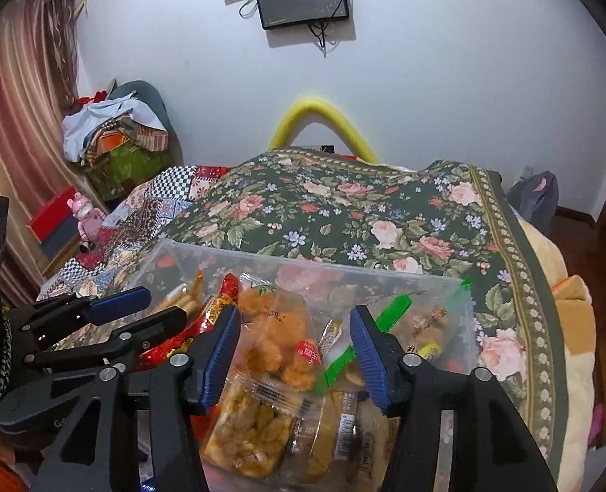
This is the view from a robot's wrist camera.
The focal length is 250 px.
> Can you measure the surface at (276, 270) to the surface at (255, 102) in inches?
49.7 inches
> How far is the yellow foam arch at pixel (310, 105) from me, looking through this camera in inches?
43.4 inches
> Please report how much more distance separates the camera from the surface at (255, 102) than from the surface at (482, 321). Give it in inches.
37.8 inches
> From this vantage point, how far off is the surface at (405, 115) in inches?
40.8 inches
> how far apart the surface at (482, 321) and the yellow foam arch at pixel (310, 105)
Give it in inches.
46.9 inches
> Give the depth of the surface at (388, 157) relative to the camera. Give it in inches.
48.0 inches
